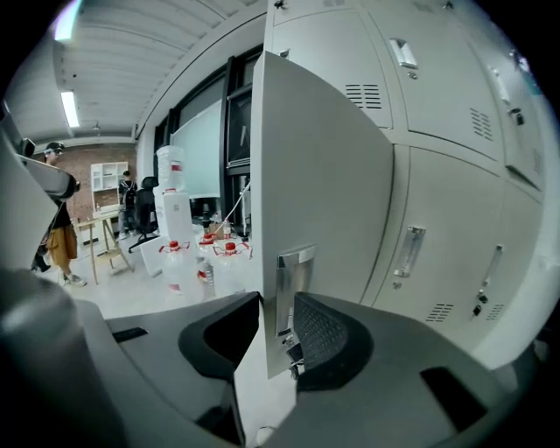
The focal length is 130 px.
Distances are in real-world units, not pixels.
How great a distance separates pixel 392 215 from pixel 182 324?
0.316 meters

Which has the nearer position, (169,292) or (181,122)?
(169,292)

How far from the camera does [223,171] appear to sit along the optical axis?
124.7cm

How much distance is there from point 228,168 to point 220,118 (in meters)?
0.579

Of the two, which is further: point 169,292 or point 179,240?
point 179,240

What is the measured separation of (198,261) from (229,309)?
1.071 meters

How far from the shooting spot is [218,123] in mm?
1249

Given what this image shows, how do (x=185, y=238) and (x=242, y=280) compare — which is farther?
(x=185, y=238)

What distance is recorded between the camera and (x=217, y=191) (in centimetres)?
149.4

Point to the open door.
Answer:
(324,157)

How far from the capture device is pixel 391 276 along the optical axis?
0.735ft

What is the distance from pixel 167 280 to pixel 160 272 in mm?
487

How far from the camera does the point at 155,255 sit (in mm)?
1024

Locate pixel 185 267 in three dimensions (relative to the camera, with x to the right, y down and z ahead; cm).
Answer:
(-63.3, 27.7, 79.1)

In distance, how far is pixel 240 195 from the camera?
4.790 feet

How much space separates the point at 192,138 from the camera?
1551 mm

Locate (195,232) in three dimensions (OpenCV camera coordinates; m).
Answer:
(-0.975, 0.059, 1.434)

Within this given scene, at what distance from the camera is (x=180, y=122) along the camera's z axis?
1.691 metres
